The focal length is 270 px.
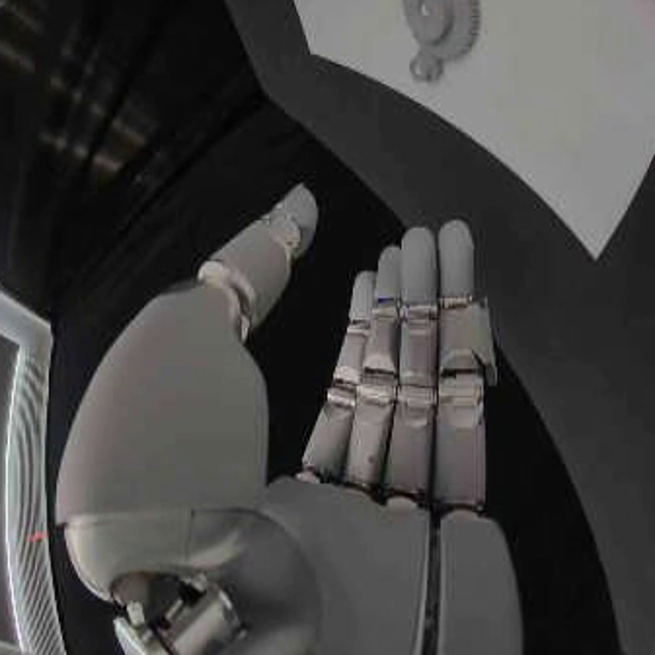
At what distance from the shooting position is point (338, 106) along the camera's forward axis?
1.215 feet

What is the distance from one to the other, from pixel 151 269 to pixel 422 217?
1.42 meters

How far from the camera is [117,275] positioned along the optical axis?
4.231 feet

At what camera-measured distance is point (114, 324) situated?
45.67 inches

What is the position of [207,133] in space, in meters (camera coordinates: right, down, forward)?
(-0.751, -1.025, 1.419)

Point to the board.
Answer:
(597, 77)

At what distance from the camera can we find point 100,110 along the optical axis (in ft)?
2.78

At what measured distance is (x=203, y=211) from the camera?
126.6 centimetres

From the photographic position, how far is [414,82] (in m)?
0.20

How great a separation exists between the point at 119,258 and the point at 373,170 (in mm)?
1711

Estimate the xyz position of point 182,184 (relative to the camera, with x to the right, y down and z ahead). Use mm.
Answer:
(-905, -743, 1413)

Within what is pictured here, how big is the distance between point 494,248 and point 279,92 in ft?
1.94

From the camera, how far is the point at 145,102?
3.316 feet

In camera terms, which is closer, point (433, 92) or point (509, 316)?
point (433, 92)

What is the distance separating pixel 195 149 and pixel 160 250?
634 millimetres

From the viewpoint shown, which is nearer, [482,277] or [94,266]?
[482,277]

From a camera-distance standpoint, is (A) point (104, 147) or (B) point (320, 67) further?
(A) point (104, 147)

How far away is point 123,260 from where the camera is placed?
1.33 meters
